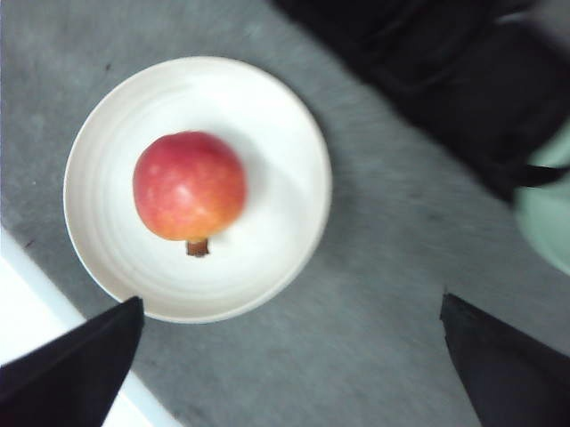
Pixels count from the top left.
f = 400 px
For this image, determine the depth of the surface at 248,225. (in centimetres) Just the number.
32.3
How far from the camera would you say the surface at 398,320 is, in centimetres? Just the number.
31.5
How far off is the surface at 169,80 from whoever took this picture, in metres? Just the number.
0.324
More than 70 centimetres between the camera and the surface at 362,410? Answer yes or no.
no
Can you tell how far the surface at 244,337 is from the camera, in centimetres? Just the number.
31.9
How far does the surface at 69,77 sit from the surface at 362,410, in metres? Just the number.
0.363
